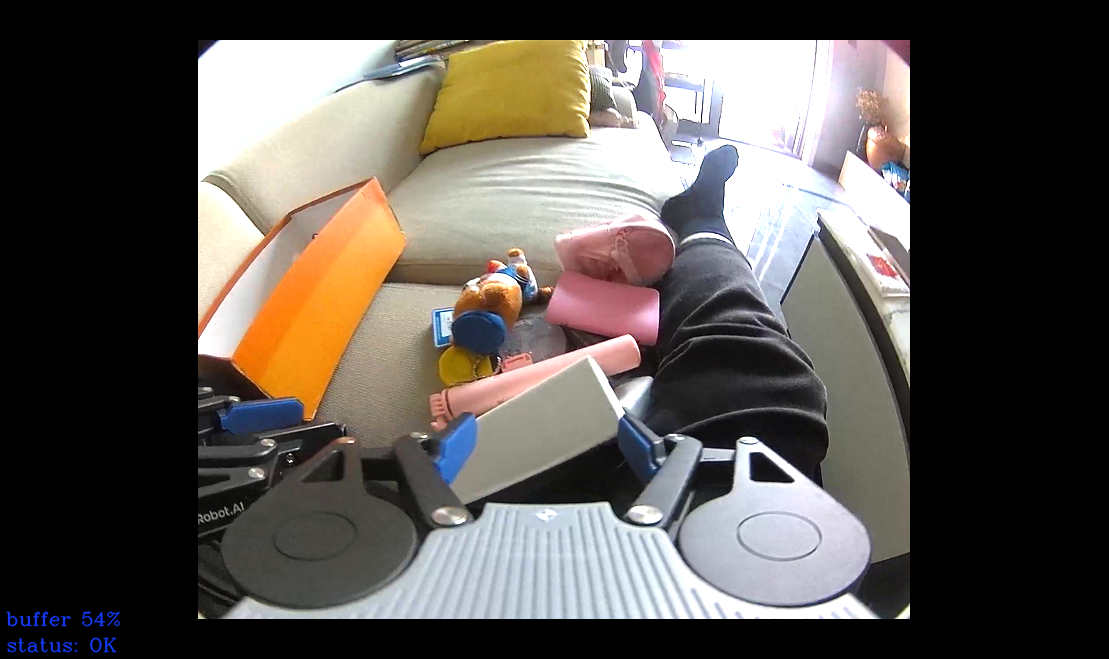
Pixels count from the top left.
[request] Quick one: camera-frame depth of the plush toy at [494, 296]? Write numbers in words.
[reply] twenty-three centimetres
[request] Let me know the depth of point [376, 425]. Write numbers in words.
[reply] twenty-four centimetres
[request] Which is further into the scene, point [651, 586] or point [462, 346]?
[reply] point [462, 346]
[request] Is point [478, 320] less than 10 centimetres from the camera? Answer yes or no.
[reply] no
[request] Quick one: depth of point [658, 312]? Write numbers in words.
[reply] twenty-six centimetres
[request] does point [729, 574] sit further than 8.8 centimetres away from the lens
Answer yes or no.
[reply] no
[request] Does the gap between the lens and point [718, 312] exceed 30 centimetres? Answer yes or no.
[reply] no
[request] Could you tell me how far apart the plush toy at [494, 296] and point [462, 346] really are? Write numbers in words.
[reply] five centimetres
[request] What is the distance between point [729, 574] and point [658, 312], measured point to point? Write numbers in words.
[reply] twenty-four centimetres
